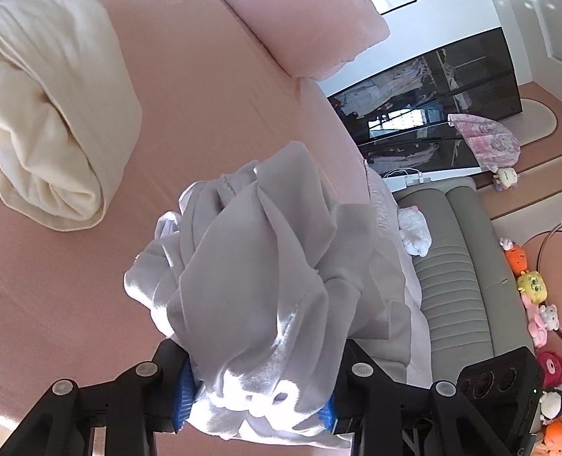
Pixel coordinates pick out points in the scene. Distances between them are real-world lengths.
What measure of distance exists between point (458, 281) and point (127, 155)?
1379 mm

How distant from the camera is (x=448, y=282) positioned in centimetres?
116.3

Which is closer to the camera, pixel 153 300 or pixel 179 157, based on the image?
pixel 153 300

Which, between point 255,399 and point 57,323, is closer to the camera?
point 255,399

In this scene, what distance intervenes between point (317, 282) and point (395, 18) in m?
2.106

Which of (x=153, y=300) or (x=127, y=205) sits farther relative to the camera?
(x=127, y=205)

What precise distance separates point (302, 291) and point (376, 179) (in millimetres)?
1391

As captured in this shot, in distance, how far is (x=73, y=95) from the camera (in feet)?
0.371

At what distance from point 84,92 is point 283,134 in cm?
49.9

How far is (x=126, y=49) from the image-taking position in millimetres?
264

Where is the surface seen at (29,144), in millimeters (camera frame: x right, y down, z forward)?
(-113, -40, 90)

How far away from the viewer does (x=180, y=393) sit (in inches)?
2.73

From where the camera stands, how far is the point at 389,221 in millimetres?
1236

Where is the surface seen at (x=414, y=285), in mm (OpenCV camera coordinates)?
(581, 238, 1134)

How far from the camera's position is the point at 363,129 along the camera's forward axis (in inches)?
85.24

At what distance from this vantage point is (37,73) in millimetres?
87

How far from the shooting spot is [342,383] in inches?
3.03
